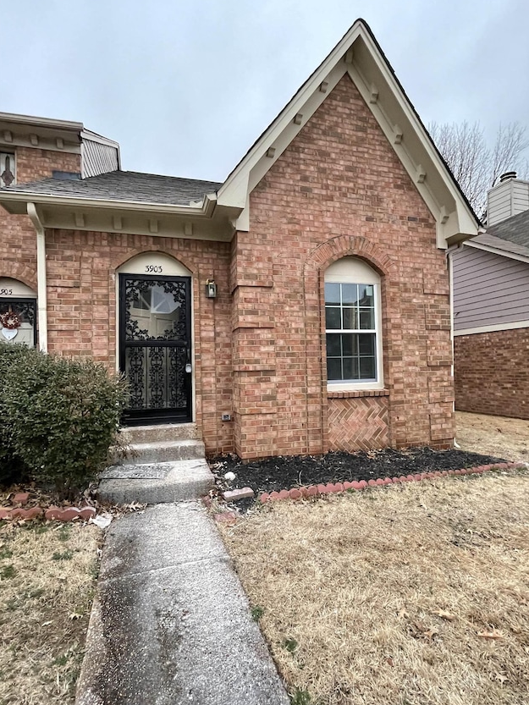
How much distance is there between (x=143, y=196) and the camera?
222 inches

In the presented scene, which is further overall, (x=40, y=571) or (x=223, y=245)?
(x=223, y=245)

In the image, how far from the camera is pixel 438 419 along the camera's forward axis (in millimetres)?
6361

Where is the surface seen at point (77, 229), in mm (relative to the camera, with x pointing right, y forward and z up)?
(-2725, 5410, 1788)

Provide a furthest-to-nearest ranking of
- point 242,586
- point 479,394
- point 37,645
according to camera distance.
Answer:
point 479,394 → point 242,586 → point 37,645

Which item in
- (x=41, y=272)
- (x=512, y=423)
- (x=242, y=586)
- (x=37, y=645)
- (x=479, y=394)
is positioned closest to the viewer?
(x=37, y=645)

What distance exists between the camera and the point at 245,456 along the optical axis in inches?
210

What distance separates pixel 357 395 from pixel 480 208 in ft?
64.8

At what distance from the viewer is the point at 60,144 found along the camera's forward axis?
7.41 m

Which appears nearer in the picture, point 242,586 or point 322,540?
point 242,586

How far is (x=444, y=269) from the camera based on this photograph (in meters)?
6.45

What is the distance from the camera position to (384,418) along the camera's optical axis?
239 inches

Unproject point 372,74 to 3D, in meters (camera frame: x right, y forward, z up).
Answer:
(1.74, 5.93, 4.47)

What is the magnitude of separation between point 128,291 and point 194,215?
1.52 metres

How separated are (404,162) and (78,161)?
640 cm

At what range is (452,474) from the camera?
5.09 m

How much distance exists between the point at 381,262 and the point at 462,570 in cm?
453

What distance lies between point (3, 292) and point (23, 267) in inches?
21.2

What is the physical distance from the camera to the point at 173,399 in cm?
574

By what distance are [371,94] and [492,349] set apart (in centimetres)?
809

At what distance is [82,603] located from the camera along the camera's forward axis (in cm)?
249

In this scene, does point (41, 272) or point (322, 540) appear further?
point (41, 272)

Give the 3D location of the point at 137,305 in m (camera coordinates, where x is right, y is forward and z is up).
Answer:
(-1.95, 5.70, 0.72)
